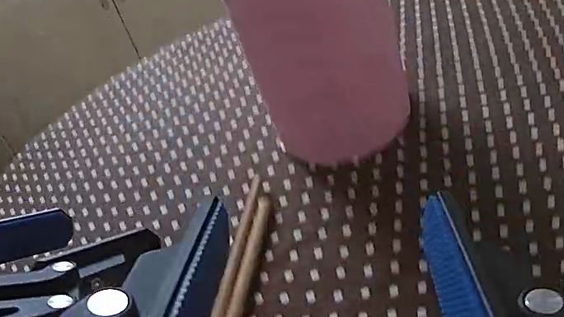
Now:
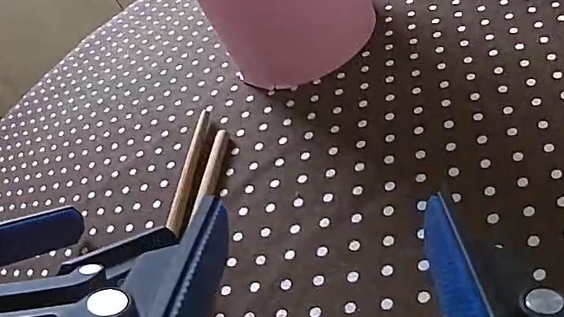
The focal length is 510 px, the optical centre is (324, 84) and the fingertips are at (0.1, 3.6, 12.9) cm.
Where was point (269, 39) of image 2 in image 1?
[316, 121]
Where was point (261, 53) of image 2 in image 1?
[308, 132]
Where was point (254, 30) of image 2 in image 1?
[304, 110]
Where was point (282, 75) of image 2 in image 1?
[325, 153]
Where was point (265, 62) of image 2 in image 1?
[310, 140]
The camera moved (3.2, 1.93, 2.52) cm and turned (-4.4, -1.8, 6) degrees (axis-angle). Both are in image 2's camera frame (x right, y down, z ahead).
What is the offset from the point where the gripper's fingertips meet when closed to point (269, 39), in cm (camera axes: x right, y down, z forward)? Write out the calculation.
Same point in image 1: (316, 121)
Lens distortion: small
Without the rotation = (316, 121) rotated by (4.4, 1.8, -6) degrees = (334, 82)
Disparity in x = 334 - 269 = 65 px
Pixels from centre = 334 - 324 = 10 px
Depth = (focal length · move right - pixels from centre · move ahead) / disparity = (510 · 3.2 - 10 · 2.52) / 65 = (1632 - 25.2) / 65 = 1606.8 / 65 = 24.7 cm
Right of the camera = (x - centre x) · depth / focal length = (269 - 324) · 24.7 / 510 = -2.7 cm
Down from the camera = (y - centre y) · depth / focal length = (39 - 84) · 24.7 / 510 = -2.2 cm
From the fingertips = (right, down, depth) - fingertips = (-2.7, -2.2, 24.7) - (0.1, 3.6, 12.9) = (-2.8, -5.8, 11.8) cm
Between the fingers? no
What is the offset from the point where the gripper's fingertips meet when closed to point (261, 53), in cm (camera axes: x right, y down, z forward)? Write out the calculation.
Same point in image 1: (308, 132)
Lens distortion: small
Without the rotation = (308, 132) rotated by (4.4, 1.8, -6) degrees = (327, 93)
Disparity in x = 327 - 261 = 66 px
Pixels from centre = 327 - 324 = 3 px
Depth = (focal length · move right - pixels from centre · move ahead) / disparity = (510 · 3.2 - 3 · 2.52) / 66 = (1632 - 7.56) / 66 = 1624.44 / 66 = 24.6 cm
Right of the camera = (x - centre x) · depth / focal length = (261 - 324) · 24.6 / 510 = -3.0 cm
Down from the camera = (y - centre y) · depth / focal length = (53 - 84) · 24.6 / 510 = -1.5 cm
From the fingertips = (right, down, depth) - fingertips = (-3.0, -1.5, 24.6) - (0.1, 3.6, 12.9) = (-3.1, -5.1, 11.7) cm
Between the fingers? no
